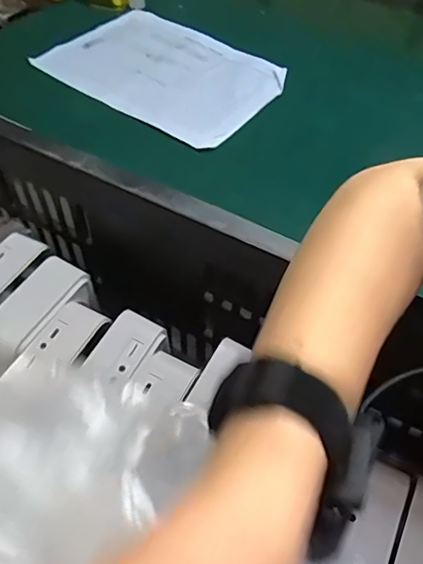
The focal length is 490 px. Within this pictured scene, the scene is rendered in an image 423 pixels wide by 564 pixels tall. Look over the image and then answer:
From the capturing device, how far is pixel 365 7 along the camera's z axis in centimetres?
83.0

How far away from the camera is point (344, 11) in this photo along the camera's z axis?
0.853 m

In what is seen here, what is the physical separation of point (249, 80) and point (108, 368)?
427 mm

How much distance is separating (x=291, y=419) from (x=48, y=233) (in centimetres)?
40.0

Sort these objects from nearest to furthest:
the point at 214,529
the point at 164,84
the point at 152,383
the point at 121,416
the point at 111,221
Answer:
the point at 214,529
the point at 121,416
the point at 152,383
the point at 111,221
the point at 164,84

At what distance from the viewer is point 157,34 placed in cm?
69.4

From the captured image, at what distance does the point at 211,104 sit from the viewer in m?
0.608

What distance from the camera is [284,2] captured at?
90.4 cm

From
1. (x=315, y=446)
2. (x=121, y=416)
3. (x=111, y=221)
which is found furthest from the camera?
(x=111, y=221)

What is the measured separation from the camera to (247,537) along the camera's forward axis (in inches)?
6.16

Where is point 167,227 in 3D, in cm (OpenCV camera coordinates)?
(-3.4, -4.5, 40.5)

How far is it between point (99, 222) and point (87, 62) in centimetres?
32.0

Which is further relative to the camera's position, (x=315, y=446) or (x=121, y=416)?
(x=121, y=416)

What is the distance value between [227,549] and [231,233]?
24.7 cm

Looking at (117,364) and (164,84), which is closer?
(117,364)

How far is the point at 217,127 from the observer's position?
22.71 inches

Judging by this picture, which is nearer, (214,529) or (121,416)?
(214,529)

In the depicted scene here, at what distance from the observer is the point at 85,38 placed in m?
0.689

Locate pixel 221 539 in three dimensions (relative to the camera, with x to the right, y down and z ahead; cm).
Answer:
(0.4, 7.6, 15.3)

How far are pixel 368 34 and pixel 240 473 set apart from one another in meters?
0.904

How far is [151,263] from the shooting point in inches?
18.24

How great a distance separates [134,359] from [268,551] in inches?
10.35

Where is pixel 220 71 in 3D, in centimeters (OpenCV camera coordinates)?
(1.4, -28.6, 65.1)
